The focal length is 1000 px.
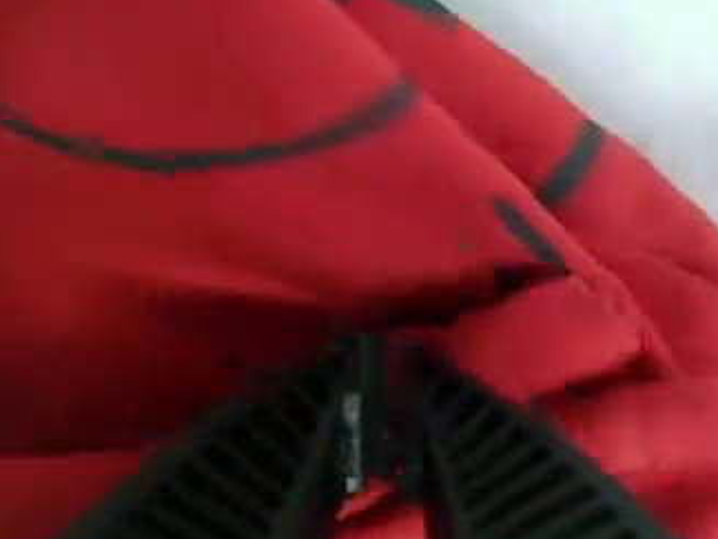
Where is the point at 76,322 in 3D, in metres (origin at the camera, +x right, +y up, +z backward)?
(-0.040, -0.007, -0.146)

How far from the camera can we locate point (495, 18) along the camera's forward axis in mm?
138

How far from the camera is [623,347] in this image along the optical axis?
0.444ft

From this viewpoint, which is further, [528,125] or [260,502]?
[528,125]

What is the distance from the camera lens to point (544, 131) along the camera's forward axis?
5.53 inches

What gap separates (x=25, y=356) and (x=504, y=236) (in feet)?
0.230

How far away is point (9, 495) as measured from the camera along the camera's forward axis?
0.150 meters

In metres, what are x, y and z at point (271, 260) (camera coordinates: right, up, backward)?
(-0.012, 0.001, -0.142)

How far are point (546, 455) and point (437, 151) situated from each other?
0.047m

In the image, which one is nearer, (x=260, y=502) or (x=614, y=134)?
(x=260, y=502)

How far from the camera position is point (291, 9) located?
0.437ft

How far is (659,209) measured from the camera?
0.465 feet

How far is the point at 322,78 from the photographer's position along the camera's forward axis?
0.136m

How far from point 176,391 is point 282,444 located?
0.137 ft

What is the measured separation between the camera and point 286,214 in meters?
0.140

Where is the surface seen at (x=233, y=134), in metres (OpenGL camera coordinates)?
(-0.017, 0.019, -0.139)

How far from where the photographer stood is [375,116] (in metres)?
0.136

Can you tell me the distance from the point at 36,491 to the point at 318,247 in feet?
0.176

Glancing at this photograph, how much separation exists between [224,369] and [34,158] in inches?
1.57

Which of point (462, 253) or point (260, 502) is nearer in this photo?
point (260, 502)

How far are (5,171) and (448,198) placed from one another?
0.062 metres
